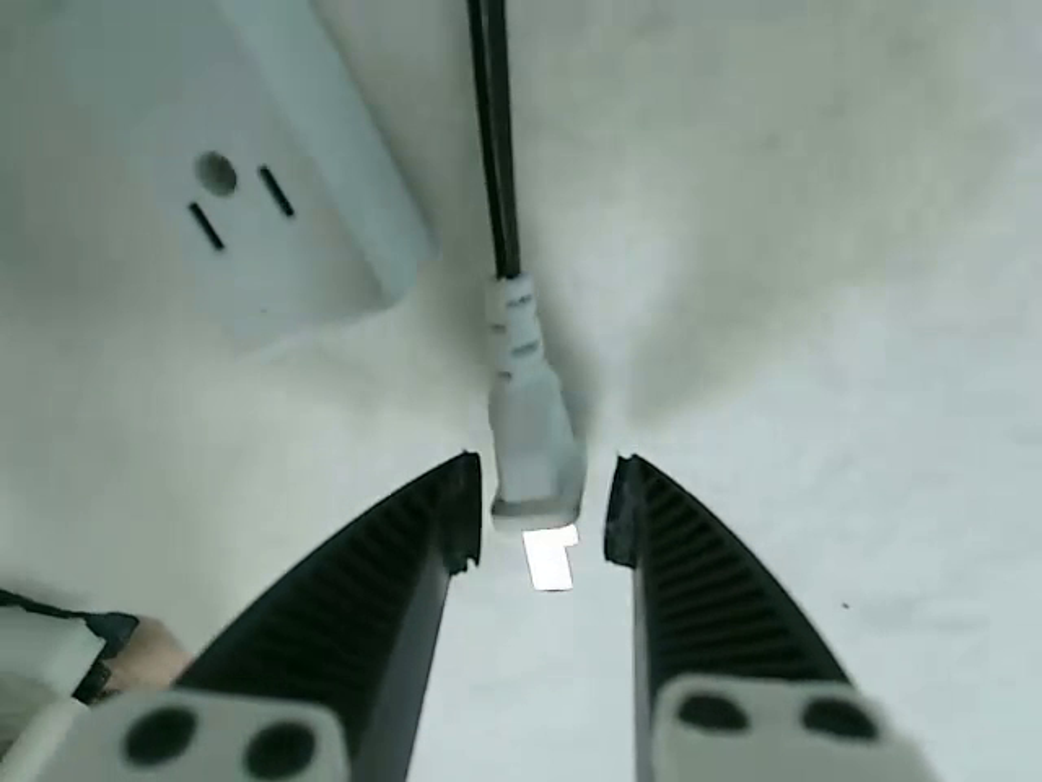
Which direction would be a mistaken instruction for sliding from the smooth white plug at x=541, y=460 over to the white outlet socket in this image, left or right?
Right
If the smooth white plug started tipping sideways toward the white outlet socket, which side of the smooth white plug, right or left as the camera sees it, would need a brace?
Left
